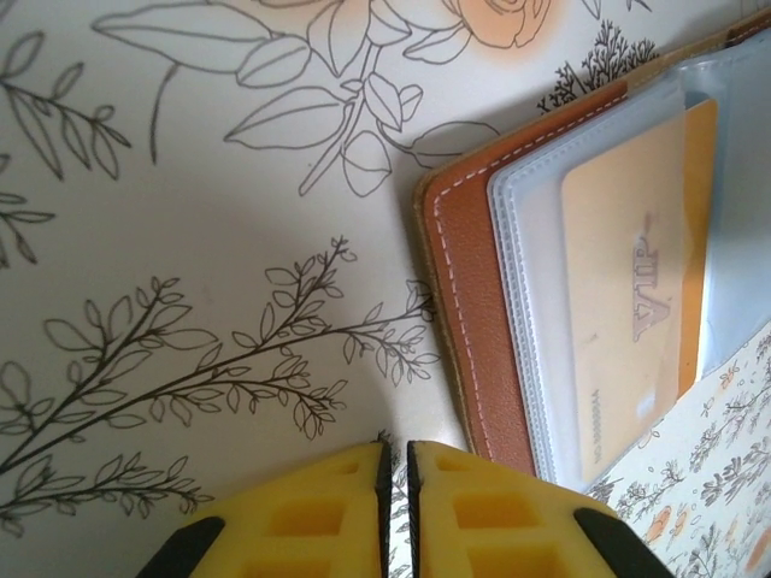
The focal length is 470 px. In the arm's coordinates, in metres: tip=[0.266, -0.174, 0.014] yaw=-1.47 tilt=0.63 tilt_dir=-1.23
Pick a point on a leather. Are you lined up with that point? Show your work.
Leather: at (451, 195)
Going straight down, the gripper lands at: (398, 461)
Offset right in the image ≈ 0.006 m
Offset up in the image ≈ 0.052 m
Image right, in the arm's axes = (cos(yaw), sin(yaw)) = (cos(-1.47), sin(-1.47)) = (0.101, -0.995)
Image up, in the arm's axes = (-sin(yaw), cos(yaw)) = (0.995, 0.101)
Move = offset right × image right + offset up × image up = 0.006 × (0.101, -0.995) + 0.052 × (0.995, 0.101) = (0.052, -0.001) m
Goal = tip + move = (0.266, -0.174) + (0.052, -0.001) = (0.318, -0.175) m
Length of the move = √(0.052² + (-0.001)²) = 0.052 m
Lined up (within 0.02 m)? 0.052 ≥ 0.02, so no
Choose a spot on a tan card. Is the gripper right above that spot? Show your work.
Tan card: at (622, 199)
Going straight down, the gripper lands at: (398, 461)
Offset right in the image ≈ 0.052 m
Offset up in the image ≈ 0.048 m
Image right, in the arm's axes = (cos(yaw), sin(yaw)) = (cos(-1.47), sin(-1.47)) = (0.101, -0.995)
Image up, in the arm's axes = (-sin(yaw), cos(yaw)) = (0.995, 0.101)
Move = offset right × image right + offset up × image up = 0.052 × (0.101, -0.995) + 0.048 × (0.995, 0.101) = (0.053, -0.047) m
Goal = tip + move = (0.266, -0.174) + (0.053, -0.047) = (0.319, -0.221) m
Length of the move = √(0.053² + (-0.047)²) = 0.071 m
Lined up (within 0.02 m)? 0.071 ≥ 0.02, so no
